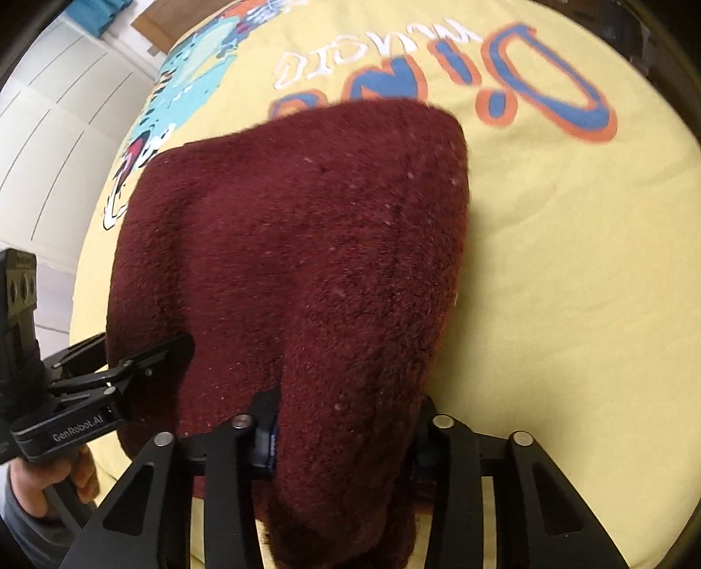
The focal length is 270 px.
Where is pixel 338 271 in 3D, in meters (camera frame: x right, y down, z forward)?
(-0.002, -0.010, 0.091)

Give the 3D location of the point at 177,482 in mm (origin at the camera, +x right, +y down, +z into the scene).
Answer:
(-47, 51, 52)

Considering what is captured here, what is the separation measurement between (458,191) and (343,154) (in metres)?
0.053

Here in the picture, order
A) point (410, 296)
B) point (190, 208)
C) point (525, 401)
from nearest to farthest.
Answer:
point (410, 296)
point (525, 401)
point (190, 208)

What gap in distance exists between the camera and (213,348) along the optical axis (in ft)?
0.446

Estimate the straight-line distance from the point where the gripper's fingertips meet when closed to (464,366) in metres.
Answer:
0.062

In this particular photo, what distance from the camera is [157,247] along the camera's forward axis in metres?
0.138

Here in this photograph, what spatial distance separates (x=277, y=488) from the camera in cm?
6.9

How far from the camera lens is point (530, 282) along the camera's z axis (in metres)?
0.126

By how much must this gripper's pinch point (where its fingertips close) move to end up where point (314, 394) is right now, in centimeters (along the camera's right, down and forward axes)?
(-1.0, -0.8, -5.2)

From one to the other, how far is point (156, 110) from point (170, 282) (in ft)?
2.683

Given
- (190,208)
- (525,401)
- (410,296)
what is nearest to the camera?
(410,296)

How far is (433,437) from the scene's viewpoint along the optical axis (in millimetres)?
75

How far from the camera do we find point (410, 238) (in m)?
0.087

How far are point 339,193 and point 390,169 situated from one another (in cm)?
2.3

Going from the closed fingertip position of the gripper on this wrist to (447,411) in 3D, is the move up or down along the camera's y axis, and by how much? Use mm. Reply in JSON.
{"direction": "down", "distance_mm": 24}

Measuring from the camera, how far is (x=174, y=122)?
381 mm

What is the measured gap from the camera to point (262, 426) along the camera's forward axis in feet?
0.254

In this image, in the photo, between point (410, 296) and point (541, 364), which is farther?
point (541, 364)

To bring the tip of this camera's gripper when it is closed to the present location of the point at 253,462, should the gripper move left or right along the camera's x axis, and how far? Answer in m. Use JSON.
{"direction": "left", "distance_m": 0.029}

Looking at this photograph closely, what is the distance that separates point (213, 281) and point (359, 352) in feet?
0.316

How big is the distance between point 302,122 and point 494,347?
163 mm

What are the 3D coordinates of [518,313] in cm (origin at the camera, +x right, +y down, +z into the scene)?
(9.4, 0.7, 12.6)

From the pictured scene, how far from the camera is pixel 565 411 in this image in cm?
10.4

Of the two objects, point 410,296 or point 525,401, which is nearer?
point 410,296

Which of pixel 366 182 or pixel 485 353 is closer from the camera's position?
pixel 366 182

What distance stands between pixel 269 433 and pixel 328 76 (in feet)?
1.060
